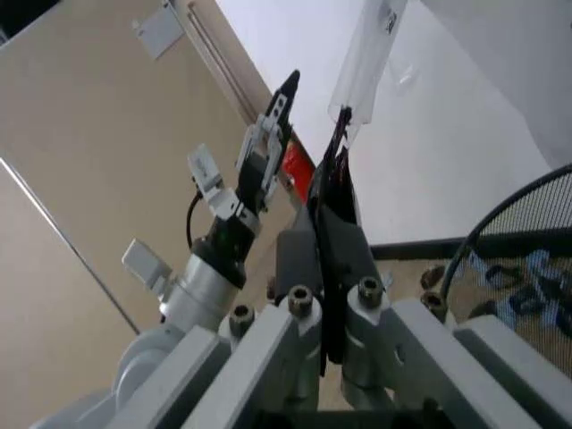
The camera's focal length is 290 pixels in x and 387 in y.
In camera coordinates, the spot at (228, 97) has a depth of 228cm.
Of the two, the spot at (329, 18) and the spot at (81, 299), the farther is the spot at (81, 299).
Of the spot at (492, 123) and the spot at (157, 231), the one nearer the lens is the spot at (492, 123).
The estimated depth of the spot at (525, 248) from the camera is 60cm.
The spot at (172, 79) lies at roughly 215cm from the camera.
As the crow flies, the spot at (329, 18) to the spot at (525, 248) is 57cm.
